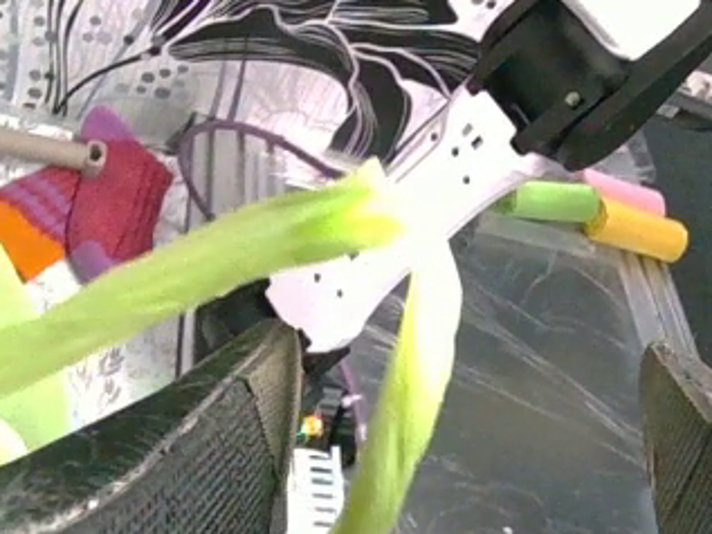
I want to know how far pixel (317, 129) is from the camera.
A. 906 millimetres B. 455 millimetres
A
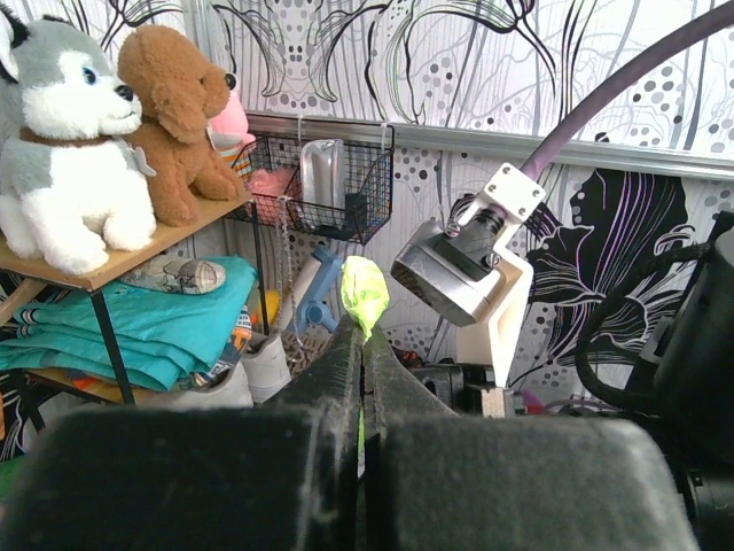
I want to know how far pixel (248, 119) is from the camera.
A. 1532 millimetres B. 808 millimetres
B
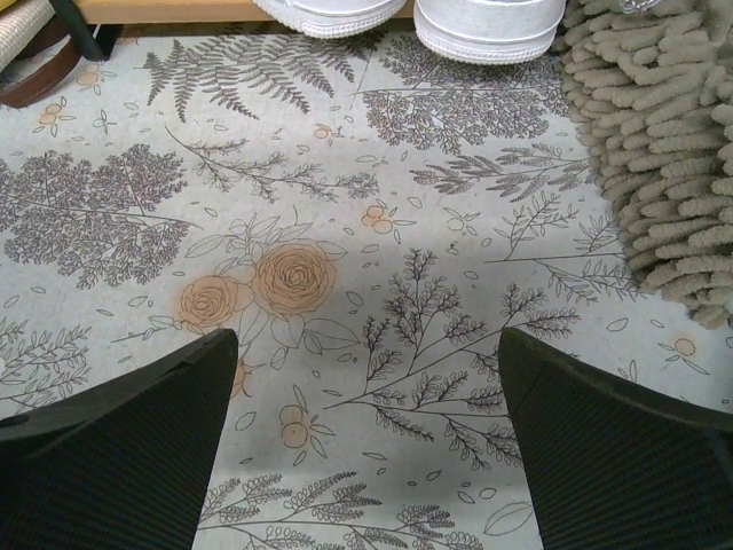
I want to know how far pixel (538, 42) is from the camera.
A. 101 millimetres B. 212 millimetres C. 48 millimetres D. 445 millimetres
B
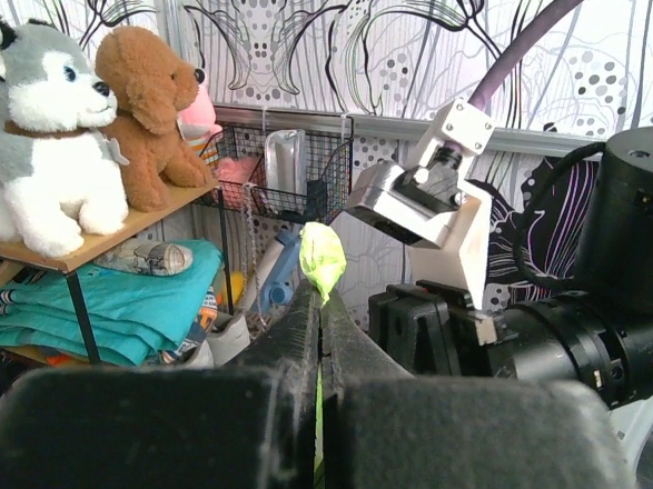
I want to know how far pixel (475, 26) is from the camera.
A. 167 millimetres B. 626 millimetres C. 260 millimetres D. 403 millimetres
B
